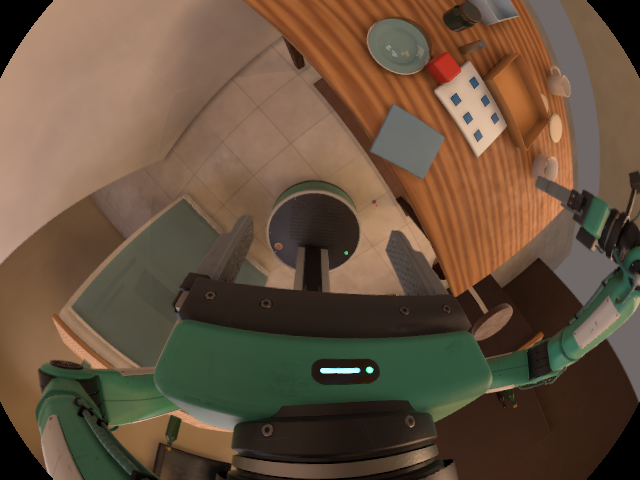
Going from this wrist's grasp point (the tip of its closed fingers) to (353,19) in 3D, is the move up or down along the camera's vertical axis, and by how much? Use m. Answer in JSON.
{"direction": "up", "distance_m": 0.482}

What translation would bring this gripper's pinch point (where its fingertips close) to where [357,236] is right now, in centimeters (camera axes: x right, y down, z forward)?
(22.0, -1.6, 110.4)

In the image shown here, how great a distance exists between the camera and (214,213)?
146.0 centimetres

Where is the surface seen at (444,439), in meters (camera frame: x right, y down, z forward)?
(1.201, 1.924, 1.188)

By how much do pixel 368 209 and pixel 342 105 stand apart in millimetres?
718

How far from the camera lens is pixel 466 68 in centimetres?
32.4

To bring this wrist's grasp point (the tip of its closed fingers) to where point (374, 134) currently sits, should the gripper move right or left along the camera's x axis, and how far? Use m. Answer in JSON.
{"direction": "right", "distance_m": 0.123}

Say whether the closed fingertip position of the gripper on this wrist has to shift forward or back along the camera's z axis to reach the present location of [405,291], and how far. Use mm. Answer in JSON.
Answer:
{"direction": "back", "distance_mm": 35}

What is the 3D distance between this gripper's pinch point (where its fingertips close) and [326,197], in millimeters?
1002

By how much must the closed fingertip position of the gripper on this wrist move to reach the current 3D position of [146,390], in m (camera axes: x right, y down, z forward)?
(-0.276, 0.243, 0.037)

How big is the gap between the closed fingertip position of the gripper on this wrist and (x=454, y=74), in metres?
0.49

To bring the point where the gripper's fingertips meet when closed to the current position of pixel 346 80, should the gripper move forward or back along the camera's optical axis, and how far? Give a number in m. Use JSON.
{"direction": "forward", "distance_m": 0.214}

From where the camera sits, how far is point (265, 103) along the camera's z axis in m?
1.09

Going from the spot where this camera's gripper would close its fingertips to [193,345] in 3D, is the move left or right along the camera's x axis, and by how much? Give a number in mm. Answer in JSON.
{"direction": "left", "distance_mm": 39}

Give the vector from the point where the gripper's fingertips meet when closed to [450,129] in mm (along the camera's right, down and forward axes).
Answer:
(326, -273, 260)

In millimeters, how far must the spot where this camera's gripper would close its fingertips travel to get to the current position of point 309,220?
1051

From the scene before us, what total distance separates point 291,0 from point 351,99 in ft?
0.97

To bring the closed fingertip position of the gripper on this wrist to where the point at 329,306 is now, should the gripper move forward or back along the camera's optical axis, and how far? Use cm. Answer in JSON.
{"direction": "back", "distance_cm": 9.2}

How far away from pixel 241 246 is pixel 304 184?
3.794 ft

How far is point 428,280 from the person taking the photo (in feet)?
0.36
